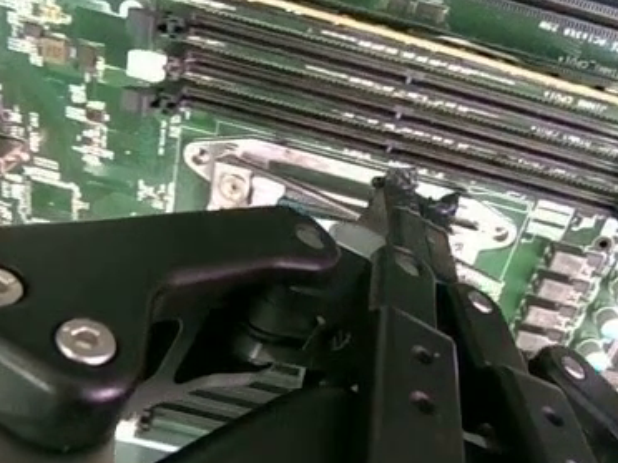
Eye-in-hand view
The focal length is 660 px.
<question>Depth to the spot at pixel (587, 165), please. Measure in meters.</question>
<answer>The depth is 0.182m.</answer>
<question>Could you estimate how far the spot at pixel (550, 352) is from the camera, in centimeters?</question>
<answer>Maybe 11.7cm.</answer>
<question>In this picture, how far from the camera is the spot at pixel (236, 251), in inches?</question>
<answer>The spot at pixel (236, 251) sits about 3.9in away.</answer>
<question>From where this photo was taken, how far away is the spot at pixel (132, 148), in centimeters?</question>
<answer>Depth: 20.4cm.</answer>
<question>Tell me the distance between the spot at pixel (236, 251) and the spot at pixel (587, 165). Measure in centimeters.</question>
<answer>The distance is about 12.3cm.</answer>
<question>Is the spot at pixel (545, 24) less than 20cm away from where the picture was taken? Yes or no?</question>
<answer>yes</answer>
